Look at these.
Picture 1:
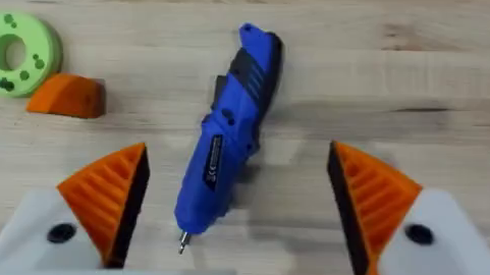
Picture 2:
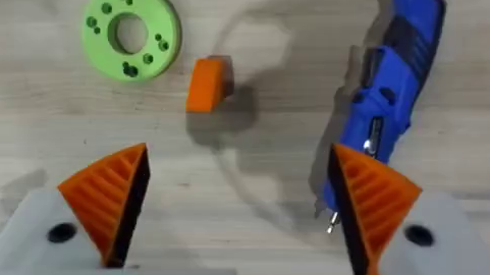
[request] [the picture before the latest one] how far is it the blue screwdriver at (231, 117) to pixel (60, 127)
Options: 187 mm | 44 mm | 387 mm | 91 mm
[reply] 187 mm
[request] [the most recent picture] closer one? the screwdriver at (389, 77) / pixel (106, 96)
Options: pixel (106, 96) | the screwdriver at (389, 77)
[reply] the screwdriver at (389, 77)
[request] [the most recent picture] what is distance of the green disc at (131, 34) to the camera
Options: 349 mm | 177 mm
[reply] 349 mm
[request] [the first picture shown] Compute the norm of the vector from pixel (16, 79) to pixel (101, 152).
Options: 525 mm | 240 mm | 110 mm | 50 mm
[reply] 110 mm
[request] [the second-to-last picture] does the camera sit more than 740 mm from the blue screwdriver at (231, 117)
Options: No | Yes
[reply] No
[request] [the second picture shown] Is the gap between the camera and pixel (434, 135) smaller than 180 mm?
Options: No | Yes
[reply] No
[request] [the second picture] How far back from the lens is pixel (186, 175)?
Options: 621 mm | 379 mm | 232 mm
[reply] 379 mm
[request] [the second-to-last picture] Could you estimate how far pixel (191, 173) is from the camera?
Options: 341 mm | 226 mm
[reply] 341 mm
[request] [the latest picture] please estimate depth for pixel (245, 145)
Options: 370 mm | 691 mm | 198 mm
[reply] 370 mm
